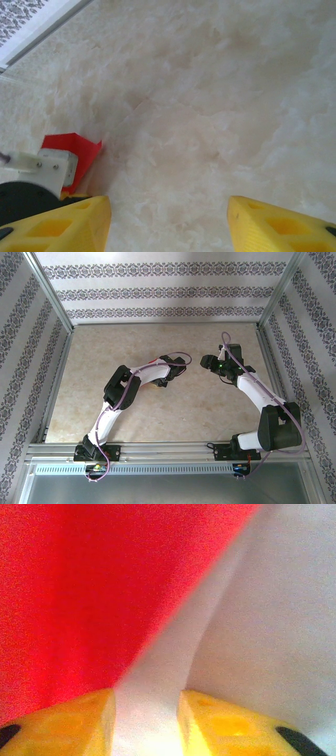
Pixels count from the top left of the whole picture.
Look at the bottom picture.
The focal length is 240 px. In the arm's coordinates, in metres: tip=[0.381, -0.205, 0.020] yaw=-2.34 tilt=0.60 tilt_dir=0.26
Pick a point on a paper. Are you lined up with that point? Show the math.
Paper: pixel (63, 573)
Where the gripper would land if it went straight down: (157, 693)
Offset right in the picture ≈ -0.049 m
Offset up in the picture ≈ 0.048 m
Picture right, in the arm's axes = (cos(yaw), sin(yaw)) = (cos(-2.34), sin(-2.34)) = (-0.696, -0.718)
Picture up, in the arm's axes = (-sin(yaw), cos(yaw)) = (0.718, -0.696)
Move = offset right · picture right + offset up · picture up = -0.049 · (-0.696, -0.718) + 0.048 · (0.718, -0.696) = (0.069, 0.002) m
Goal = tip + move = (0.381, -0.205) + (0.069, 0.002) = (0.450, -0.203) m
Distance to move = √(0.069² + 0.002²) = 0.069 m
Lined up (within 0.02 m)? 0.069 ≥ 0.02, so no
